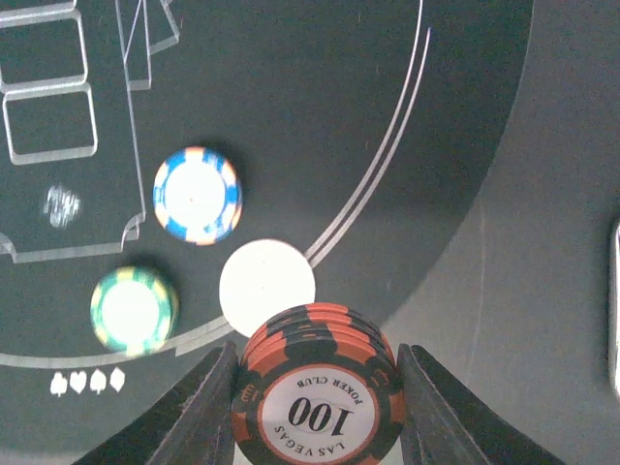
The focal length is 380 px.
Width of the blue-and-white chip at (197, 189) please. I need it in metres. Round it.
0.04 m
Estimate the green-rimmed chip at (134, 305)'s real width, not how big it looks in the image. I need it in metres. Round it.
0.04 m
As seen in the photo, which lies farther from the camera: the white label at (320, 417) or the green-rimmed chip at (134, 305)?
the green-rimmed chip
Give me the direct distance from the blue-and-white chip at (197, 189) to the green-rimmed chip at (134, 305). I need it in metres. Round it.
0.06 m
